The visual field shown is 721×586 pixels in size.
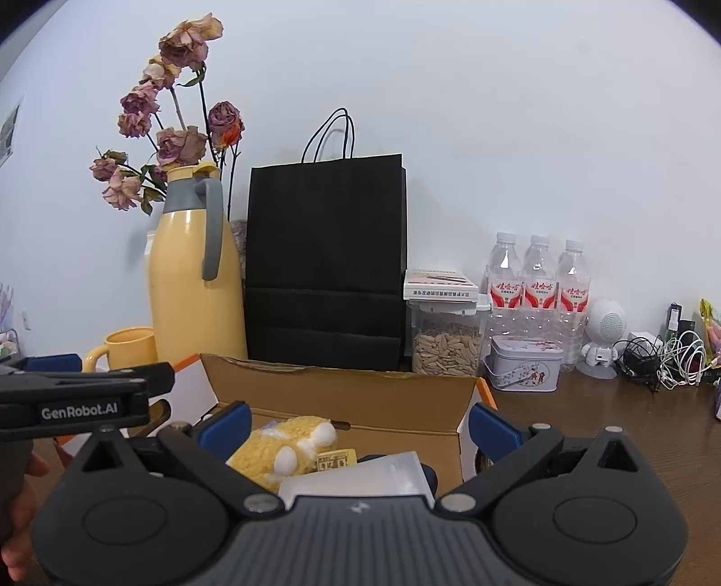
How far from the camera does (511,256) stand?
1.650 feet

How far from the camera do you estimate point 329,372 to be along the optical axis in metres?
0.345

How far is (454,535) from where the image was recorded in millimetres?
47

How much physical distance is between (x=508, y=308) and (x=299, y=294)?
32.8cm

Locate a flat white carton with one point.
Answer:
(439, 284)

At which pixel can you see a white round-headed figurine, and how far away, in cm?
[604, 343], 47.1 cm

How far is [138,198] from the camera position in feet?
1.459

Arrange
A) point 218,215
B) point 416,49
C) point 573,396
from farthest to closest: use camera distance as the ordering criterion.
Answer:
1. point 416,49
2. point 573,396
3. point 218,215

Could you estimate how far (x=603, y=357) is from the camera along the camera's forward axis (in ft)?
1.568

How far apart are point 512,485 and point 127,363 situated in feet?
1.655

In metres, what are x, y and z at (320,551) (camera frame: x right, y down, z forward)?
(-0.006, 0.035, 0.044)

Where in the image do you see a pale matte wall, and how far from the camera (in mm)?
[495,113], 470 mm

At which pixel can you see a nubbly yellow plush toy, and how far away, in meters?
(288,450), 0.219 meters

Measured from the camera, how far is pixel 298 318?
513mm

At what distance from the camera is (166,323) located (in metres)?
0.392

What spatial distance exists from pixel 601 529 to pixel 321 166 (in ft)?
1.683

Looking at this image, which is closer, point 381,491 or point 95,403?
point 95,403

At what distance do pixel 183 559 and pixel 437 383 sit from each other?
1.013 ft

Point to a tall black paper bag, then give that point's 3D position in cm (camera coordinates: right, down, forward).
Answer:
(324,261), at (-5.5, -9.4, 48.8)

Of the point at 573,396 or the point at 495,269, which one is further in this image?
the point at 495,269

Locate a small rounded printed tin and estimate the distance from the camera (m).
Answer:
[525,367], 0.433 m

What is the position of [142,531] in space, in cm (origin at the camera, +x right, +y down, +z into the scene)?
(-3.8, 3.5, 4.0)

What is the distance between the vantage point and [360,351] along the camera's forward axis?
0.497 metres
